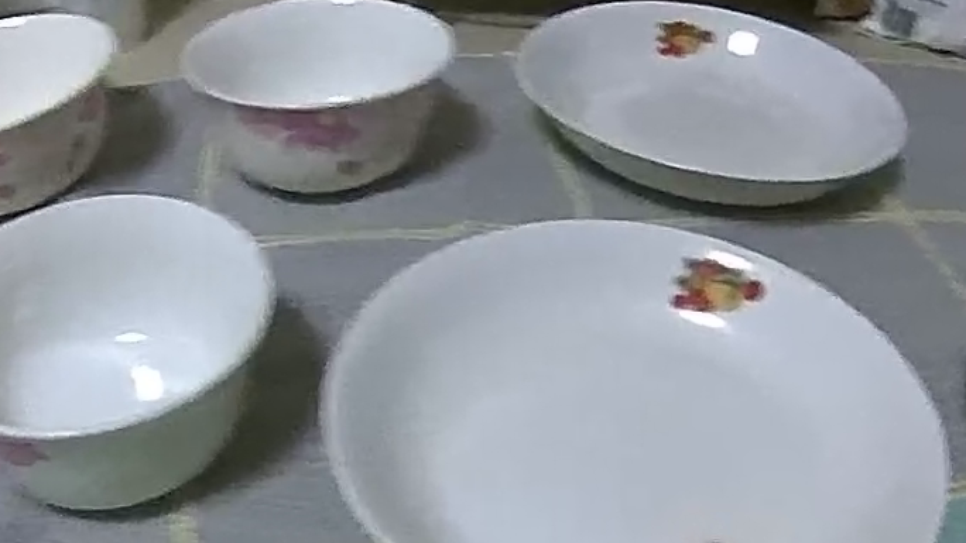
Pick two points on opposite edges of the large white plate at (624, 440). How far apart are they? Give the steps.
Real span ≈ 17.6 cm
Edge pixels: (331, 365), (940, 525)
Span in the image = √((940 - 331)² + (525 - 365)²) = 630 px
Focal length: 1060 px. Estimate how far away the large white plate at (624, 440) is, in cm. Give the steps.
Distance = focal length · real span / span in the image = 1060 · 17.6 / 630 = 29.6 cm
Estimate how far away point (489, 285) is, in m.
0.340
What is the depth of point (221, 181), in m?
0.414
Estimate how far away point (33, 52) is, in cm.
39.9
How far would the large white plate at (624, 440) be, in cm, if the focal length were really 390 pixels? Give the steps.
Distance = focal length · real span / span in the image = 390 · 17.6 / 630 = 10.9 cm
